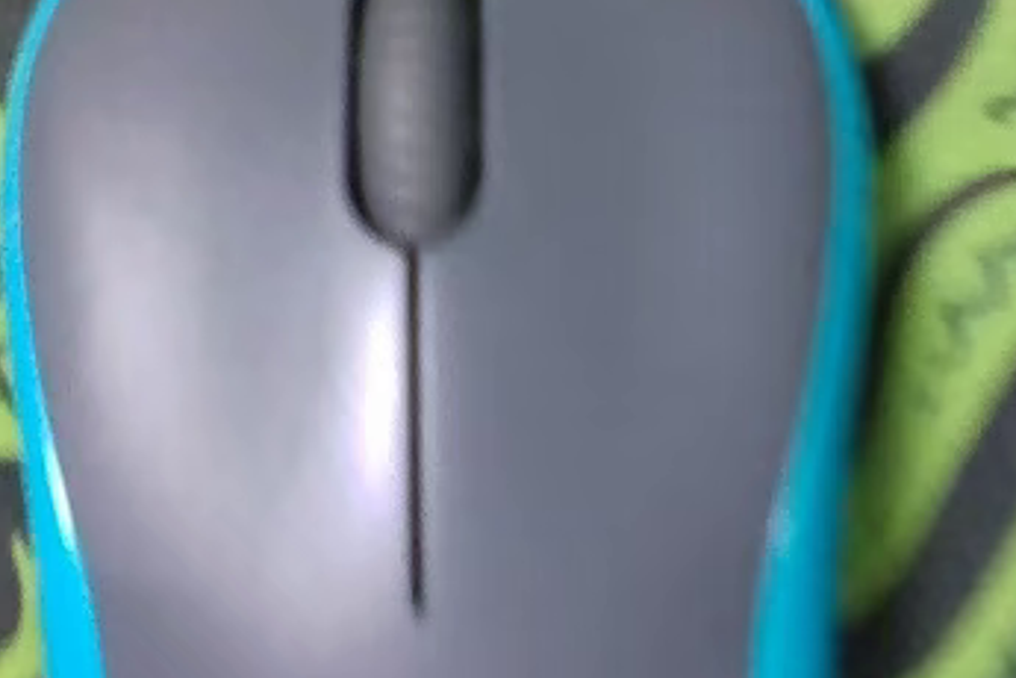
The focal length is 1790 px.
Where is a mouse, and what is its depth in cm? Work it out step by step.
Location: (437, 154)
Endpoints: (13, 392), (855, 392)
Apparent span = 855 - 13 = 842 px
Actual span ~ 5.6 cm
Depth = focal length * actual span / apparent span = 1790 * 5.6 / 842 = 11.9 cm
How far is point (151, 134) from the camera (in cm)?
11.5
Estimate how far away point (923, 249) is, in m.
0.139
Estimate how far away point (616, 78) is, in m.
0.115
